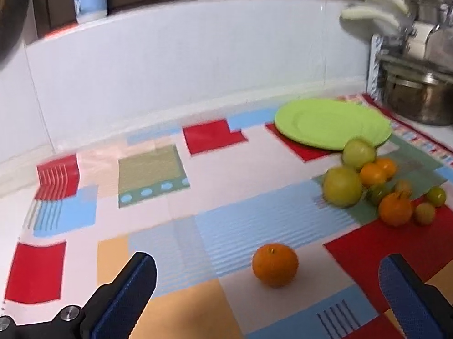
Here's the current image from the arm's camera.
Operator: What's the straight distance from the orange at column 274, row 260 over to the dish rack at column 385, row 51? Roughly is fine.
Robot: roughly 58 cm
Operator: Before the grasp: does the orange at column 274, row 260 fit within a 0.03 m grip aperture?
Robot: no
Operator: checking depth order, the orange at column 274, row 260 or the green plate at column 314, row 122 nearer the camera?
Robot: It looks like the orange is nearer.
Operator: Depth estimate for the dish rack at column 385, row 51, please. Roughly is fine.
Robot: It's 58 cm away.
